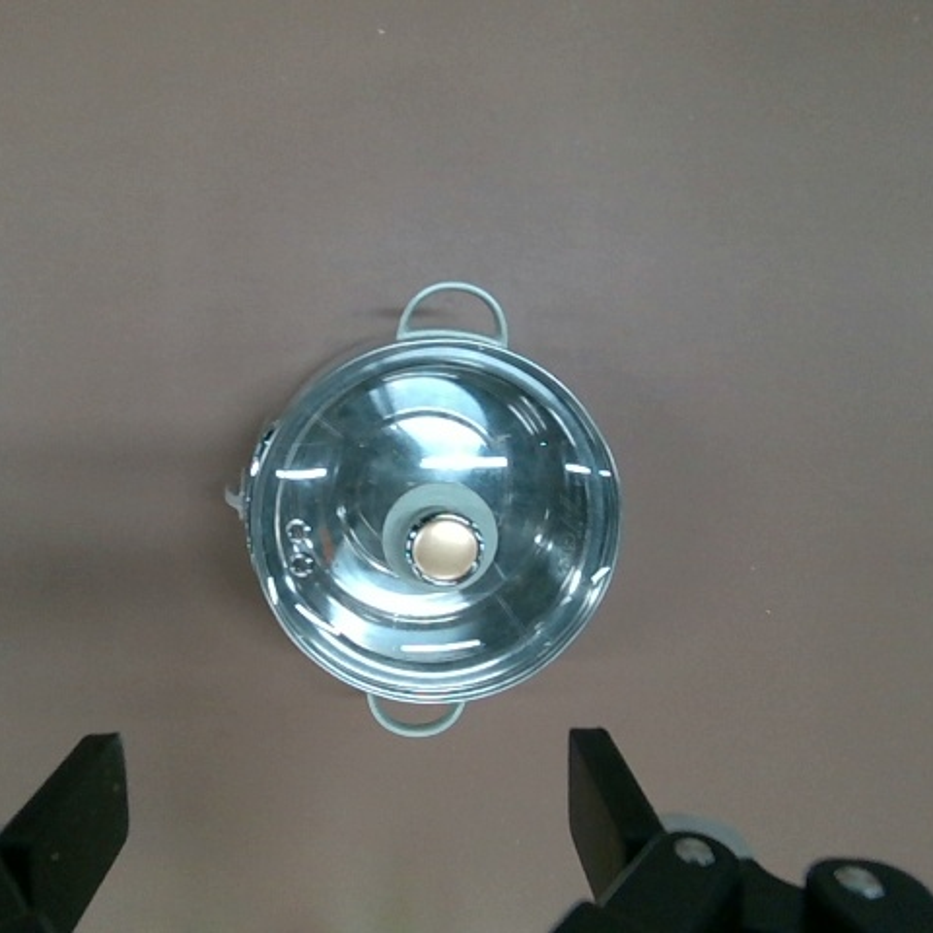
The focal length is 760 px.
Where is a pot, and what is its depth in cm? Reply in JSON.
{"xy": [428, 504], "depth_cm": 44.9}
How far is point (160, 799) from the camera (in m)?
0.65
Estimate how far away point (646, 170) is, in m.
0.59
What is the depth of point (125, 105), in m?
0.56
